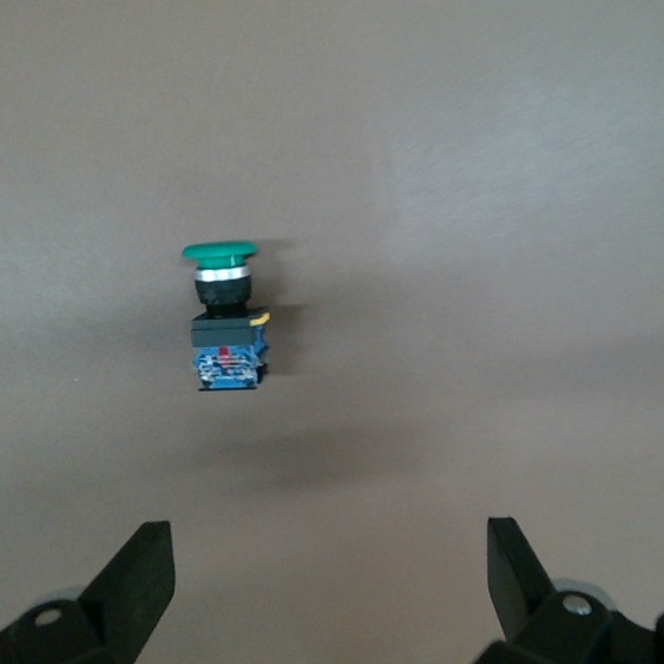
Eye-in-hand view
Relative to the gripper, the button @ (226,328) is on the left.
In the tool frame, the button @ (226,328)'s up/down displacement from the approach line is 50mm up.
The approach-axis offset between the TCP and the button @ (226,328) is 115mm.
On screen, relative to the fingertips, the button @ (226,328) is higher.
